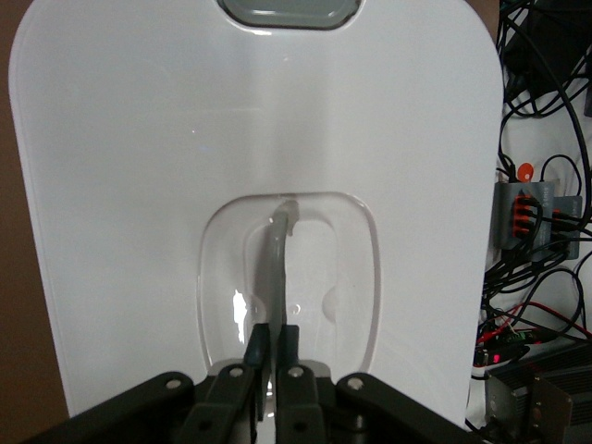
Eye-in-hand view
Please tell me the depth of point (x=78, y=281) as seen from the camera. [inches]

approx. 7.4 inches

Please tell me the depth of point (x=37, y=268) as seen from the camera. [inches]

approx. 14.2 inches

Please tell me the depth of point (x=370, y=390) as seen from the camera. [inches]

approx. 4.2 inches

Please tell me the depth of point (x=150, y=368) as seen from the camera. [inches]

approx. 8.1 inches

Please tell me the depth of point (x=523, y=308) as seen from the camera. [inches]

approx. 21.1 inches

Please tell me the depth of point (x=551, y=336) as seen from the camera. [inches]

approx. 21.7 inches

